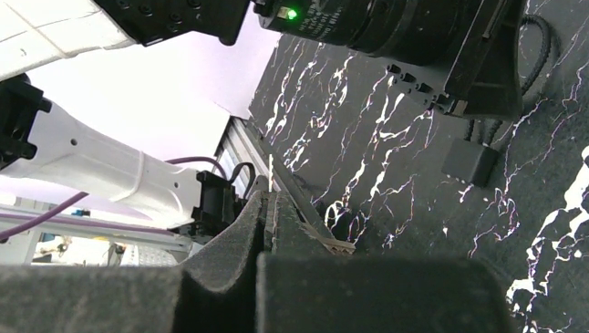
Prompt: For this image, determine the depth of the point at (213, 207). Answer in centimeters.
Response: approx. 49.4 cm

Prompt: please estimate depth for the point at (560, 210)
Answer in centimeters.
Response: approx. 26.0 cm

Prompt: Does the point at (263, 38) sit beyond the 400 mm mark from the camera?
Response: yes

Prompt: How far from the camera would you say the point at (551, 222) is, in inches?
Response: approx. 10.4 in

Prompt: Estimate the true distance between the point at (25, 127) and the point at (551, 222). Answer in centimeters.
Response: approx. 40.9 cm

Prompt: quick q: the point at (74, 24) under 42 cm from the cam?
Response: yes

